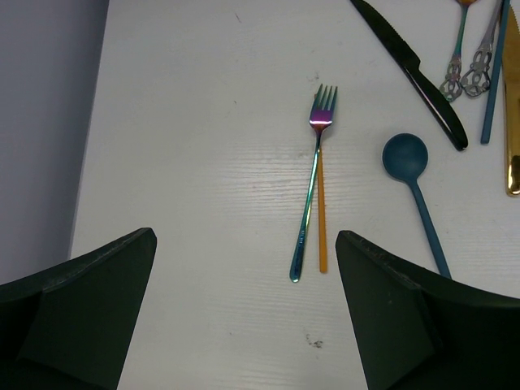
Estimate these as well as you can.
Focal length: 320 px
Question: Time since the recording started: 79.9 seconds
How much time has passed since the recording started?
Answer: 79.9 seconds have passed since the recording started.

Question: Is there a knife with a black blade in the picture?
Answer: Yes, there is a black knife in the picture.

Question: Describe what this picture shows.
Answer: Several pieces of colourful cutlery lie on a whitish surface, with two dark gripper fingers reaching in from the bottom of the view.

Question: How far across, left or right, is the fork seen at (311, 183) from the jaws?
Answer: 6.0 centimeters right.

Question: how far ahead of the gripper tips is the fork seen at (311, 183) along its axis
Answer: 13.6 centimeters.

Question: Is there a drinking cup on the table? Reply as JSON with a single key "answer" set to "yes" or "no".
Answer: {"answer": "no"}

